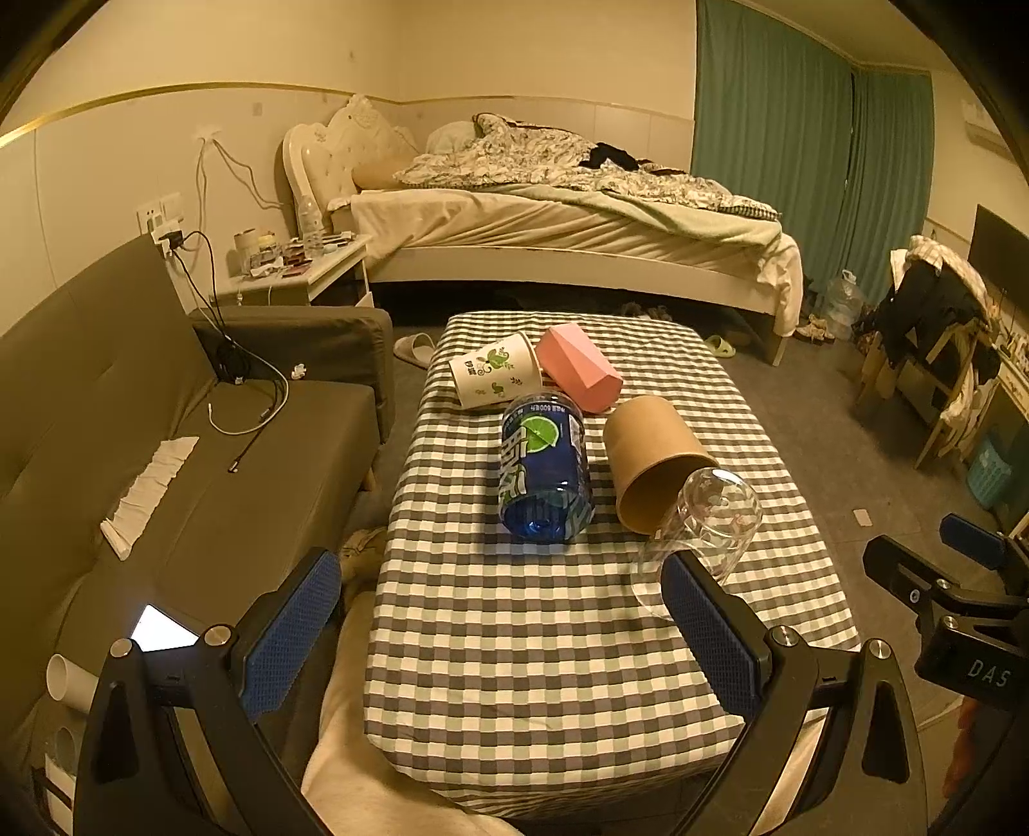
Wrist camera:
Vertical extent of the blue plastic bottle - 6 centimeters
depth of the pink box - 40 centimeters
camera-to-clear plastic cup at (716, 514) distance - 20 centimeters
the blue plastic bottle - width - 6 centimeters
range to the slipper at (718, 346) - 149 centimeters
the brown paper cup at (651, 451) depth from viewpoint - 26 centimeters
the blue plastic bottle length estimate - 12 centimeters
